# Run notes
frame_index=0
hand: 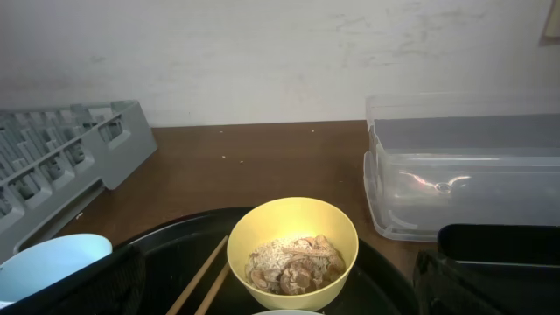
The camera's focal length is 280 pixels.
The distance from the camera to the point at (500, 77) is 51.7 cm.
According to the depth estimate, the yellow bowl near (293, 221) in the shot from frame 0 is 29.9 cm from the camera.
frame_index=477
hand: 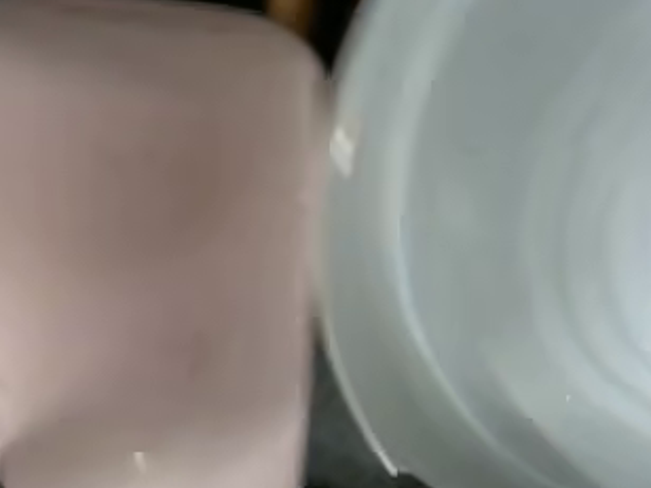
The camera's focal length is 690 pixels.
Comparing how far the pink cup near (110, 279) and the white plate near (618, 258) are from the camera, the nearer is the pink cup.
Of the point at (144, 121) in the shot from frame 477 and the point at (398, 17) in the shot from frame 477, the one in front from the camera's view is the point at (144, 121) in the shot from frame 477.
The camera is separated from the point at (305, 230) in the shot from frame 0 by 29.9 cm.
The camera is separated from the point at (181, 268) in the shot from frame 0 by 31.0 cm.
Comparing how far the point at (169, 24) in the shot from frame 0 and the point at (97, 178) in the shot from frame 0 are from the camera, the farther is the point at (169, 24) in the shot from frame 0.
